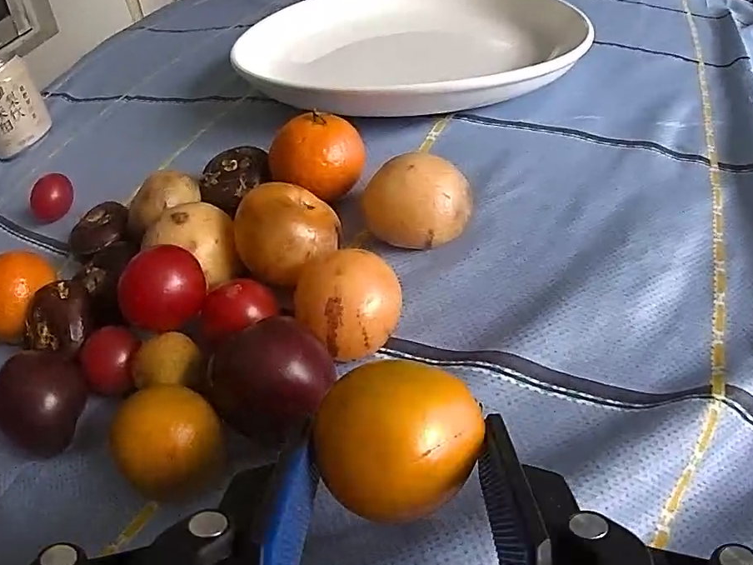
Which of the dark wrinkled fruit at (62, 307) and the white plate at (390, 48) is at the front, depth-wise?
the dark wrinkled fruit
Width across the orange fruit at (399, 432), please. Roughly is fine.
about 4 centimeters
Tell me the distance from the viewpoint to the orange fruit at (399, 432). Roughly is fine.
about 10 centimeters
